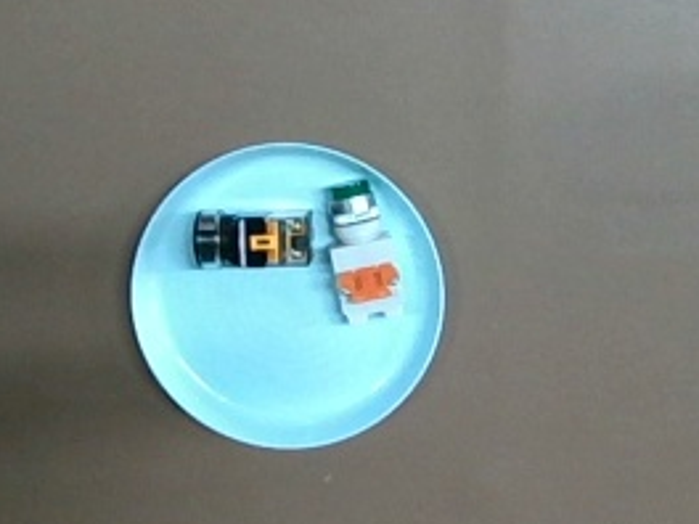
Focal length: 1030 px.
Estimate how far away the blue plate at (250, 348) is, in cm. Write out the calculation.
Real span ≈ 18.5 cm
Opposite edges: (131, 295), (443, 295)
Apparent span = 443 − 131 = 312 px
Depth = focal length × real span ÷ apparent span = 1030 × 18.5 ÷ 312 = 61.1 cm
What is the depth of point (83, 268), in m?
0.62
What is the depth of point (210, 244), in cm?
59.2
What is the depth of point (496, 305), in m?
0.62
